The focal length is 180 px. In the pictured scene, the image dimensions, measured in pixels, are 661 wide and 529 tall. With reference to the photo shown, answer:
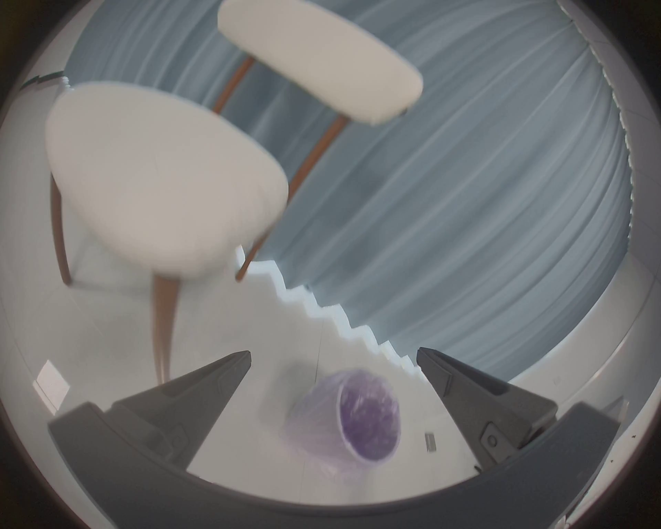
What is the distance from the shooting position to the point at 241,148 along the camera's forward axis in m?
0.247

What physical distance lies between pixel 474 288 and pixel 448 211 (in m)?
0.381

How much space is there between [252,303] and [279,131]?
1.901 feet

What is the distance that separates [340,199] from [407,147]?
0.905ft

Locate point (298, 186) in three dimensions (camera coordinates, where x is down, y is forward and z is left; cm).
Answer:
(-19.5, 42.2, 8.0)

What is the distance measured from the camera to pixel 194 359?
13.87 inches

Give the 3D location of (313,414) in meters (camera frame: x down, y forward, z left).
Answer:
(0.298, 0.288, 0.034)

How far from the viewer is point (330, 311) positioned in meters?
0.887

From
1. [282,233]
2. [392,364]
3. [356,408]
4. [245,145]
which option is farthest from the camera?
[392,364]

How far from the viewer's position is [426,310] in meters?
0.781

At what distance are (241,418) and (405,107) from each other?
29.63 inches

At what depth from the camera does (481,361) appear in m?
0.986

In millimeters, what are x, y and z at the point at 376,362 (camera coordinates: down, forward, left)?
(521, 856, -244)

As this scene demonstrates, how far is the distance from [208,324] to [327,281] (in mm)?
482

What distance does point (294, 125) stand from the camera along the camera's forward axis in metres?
0.464

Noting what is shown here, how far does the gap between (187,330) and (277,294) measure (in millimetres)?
374

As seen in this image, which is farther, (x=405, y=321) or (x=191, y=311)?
(x=405, y=321)

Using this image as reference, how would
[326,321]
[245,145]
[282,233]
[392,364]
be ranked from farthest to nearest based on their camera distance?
[392,364] > [326,321] > [282,233] > [245,145]

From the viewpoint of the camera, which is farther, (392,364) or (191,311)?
(392,364)

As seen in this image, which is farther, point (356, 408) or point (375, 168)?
point (375, 168)

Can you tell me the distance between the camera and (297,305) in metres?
0.758

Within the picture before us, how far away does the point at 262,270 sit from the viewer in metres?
0.742

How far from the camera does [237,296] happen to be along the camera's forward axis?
57.2 cm
